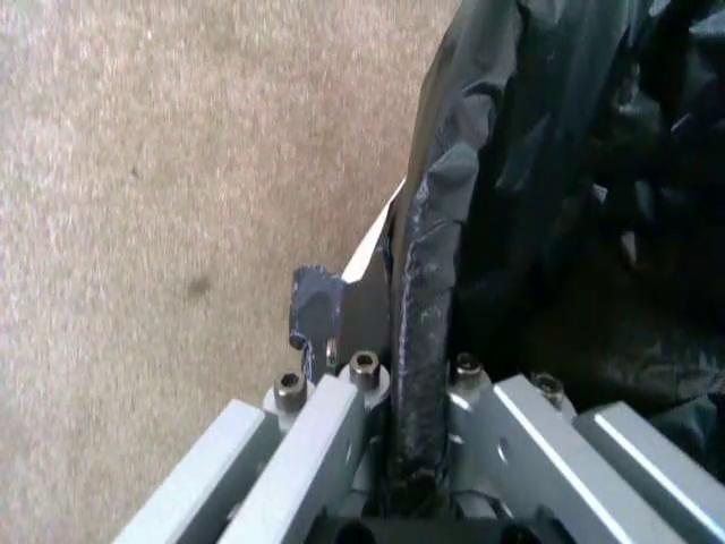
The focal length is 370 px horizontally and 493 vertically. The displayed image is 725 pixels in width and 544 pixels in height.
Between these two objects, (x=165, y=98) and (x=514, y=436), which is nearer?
(x=514, y=436)

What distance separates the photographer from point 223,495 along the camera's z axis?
7.0 centimetres

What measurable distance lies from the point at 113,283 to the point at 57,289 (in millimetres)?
37

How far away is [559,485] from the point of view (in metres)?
0.065

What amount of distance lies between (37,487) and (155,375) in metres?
0.092

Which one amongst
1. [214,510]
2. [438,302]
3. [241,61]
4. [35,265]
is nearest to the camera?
[214,510]

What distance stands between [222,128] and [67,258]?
0.468 ft

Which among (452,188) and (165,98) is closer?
(452,188)

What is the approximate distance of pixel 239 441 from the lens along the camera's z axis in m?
0.076

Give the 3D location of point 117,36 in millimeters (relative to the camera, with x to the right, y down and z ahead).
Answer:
(-204, -149, 304)

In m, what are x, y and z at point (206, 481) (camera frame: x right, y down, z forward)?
(-0.029, 0.029, 0.068)

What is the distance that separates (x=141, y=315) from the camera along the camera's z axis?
292 mm

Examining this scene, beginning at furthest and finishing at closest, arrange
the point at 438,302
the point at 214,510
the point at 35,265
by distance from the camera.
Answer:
1. the point at 35,265
2. the point at 438,302
3. the point at 214,510

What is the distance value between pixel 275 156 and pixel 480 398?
29.0cm

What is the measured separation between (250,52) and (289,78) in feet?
0.125

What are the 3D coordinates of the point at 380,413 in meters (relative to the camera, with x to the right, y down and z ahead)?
(0.005, 0.026, 0.094)

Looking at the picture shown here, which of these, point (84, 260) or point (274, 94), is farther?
point (274, 94)

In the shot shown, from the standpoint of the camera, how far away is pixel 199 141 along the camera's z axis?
0.317m

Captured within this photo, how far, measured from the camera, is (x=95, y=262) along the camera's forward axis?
0.285 metres

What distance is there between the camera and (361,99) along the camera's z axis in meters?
0.368

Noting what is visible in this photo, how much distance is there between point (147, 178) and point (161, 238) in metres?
0.039

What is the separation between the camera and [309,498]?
0.065 metres

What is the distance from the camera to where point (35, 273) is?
273 mm
